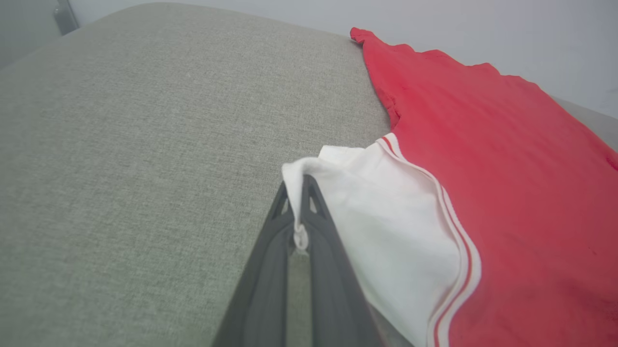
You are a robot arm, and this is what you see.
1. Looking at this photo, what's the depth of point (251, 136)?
Roughly 191 mm.
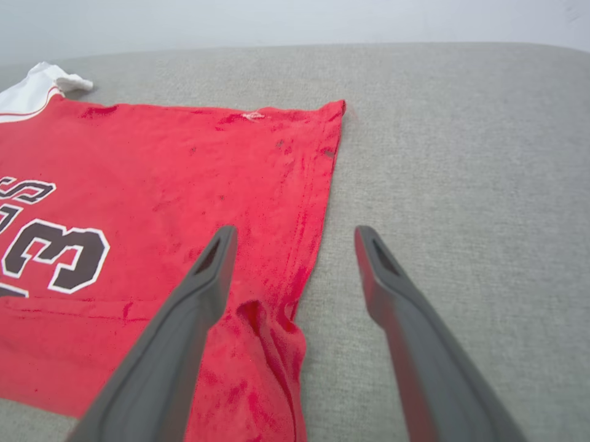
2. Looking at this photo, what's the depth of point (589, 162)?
Roughly 210 mm.
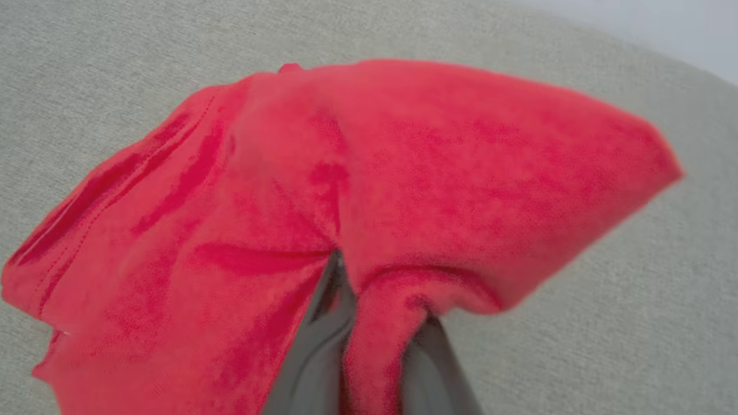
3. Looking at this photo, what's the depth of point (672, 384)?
Roughly 215 mm.
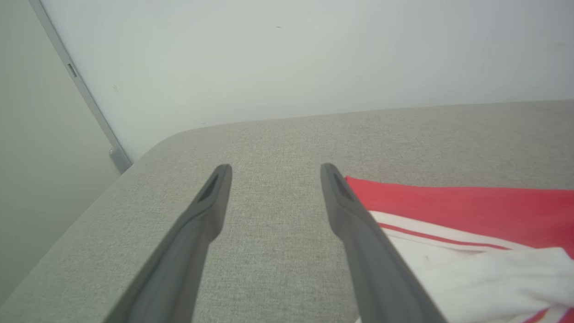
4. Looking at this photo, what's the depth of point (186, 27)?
Roughly 540 mm.
